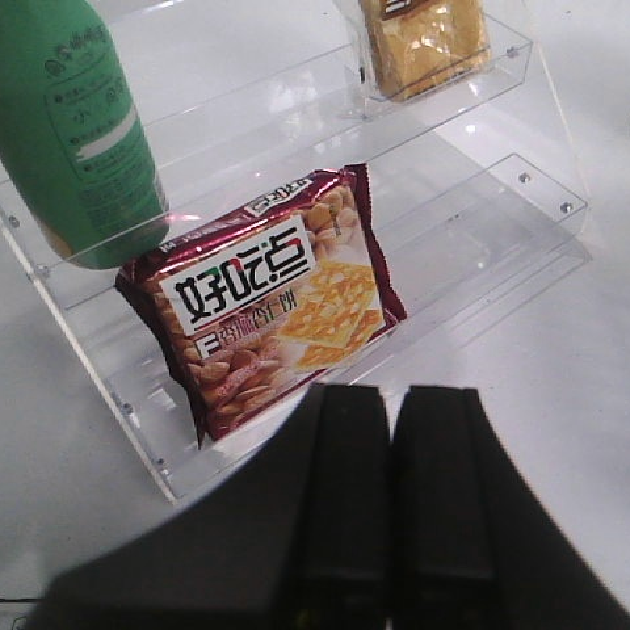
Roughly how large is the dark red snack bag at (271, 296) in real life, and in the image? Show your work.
True size ~ 13.6 cm
Opposite edges: (164, 355), (375, 241)
Size in the image = sqrt((375 - 164)**2 + (355 - 241)**2) = 240 px
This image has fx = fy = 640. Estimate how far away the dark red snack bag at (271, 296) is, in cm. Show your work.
Distance = focal length * true size / size in the image = 640 * 13.6 / 240 = 36.3 cm
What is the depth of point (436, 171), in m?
0.56
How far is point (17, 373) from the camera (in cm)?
42.3
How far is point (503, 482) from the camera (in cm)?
8.8
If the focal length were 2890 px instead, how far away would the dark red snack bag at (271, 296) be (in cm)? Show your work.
Distance = focal length * true size / size in the image = 2890 * 13.6 / 240 = 163.8 cm
